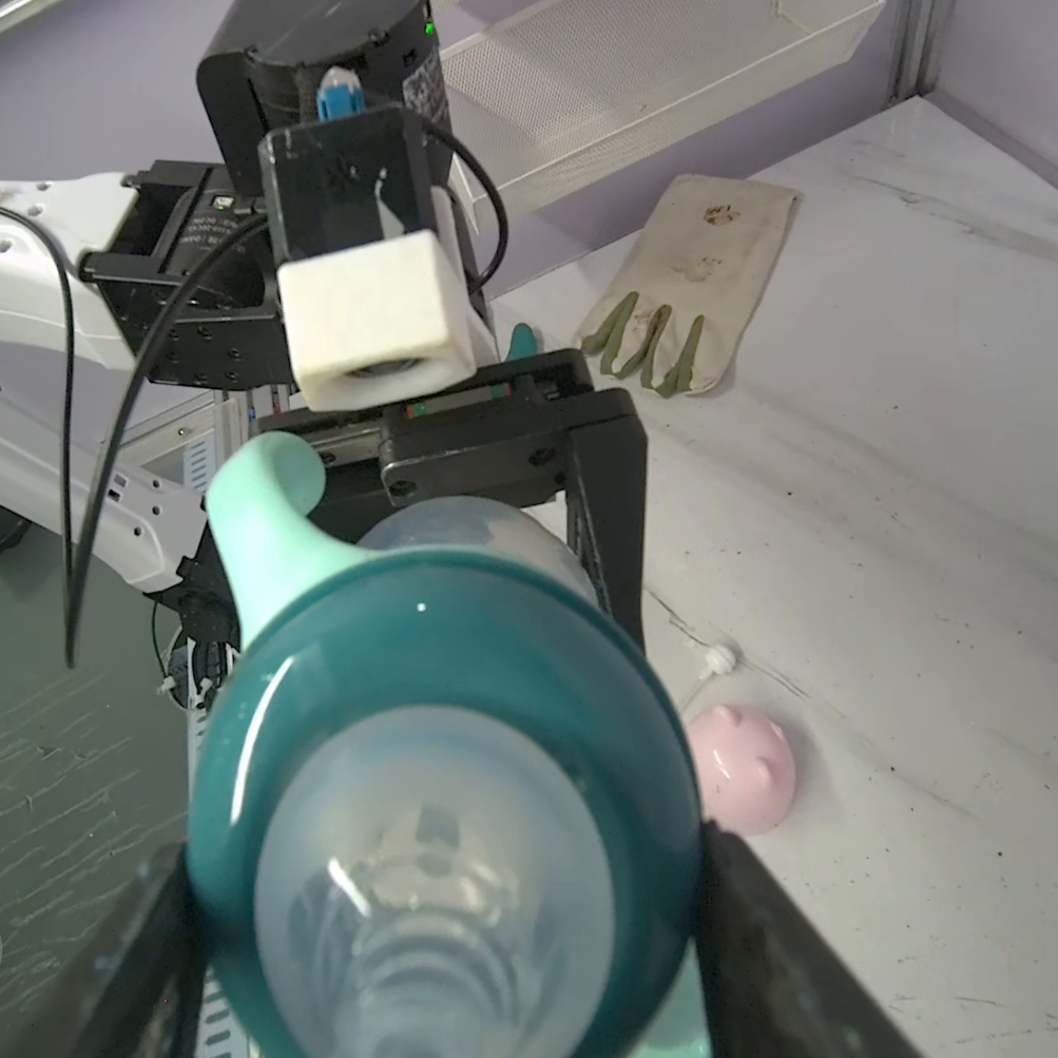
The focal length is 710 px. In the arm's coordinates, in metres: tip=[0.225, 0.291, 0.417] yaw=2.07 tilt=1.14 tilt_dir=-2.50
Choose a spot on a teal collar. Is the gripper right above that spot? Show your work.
Teal collar: pixel (446, 712)
Going straight down, the gripper lands at: (442, 879)
Gap right in the image ~ 0.010 m
Gap up in the image ~ 0.009 m
Image right, in the arm's axes = (cos(yaw), sin(yaw)) = (cos(2.07), sin(2.07)) = (-0.479, 0.878)
Image up, in the arm's axes = (-sin(yaw), cos(yaw)) = (-0.878, -0.479)
Move = gap right * image right + gap up * image up = 0.010 * (-0.479, 0.878) + 0.009 * (-0.878, -0.479) = (-0.013, 0.004) m
Target = tip + move = (0.225, 0.291) + (-0.013, 0.004) = (0.212, 0.295) m
Length of the move = sqrt((-0.013)**2 + 0.004**2) = 0.014 m
Lined up (within 0.02 m)? 0.014 < 0.02, so yes
